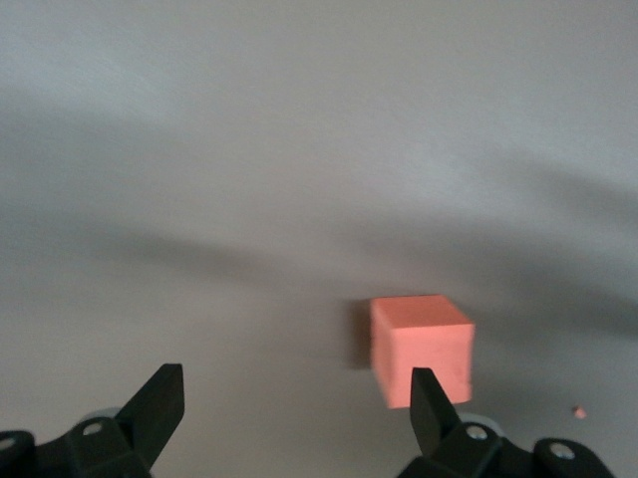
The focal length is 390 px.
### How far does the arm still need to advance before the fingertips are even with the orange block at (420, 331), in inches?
about 3.4 inches

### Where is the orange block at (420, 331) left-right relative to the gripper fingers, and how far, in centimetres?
right 7.4 centimetres

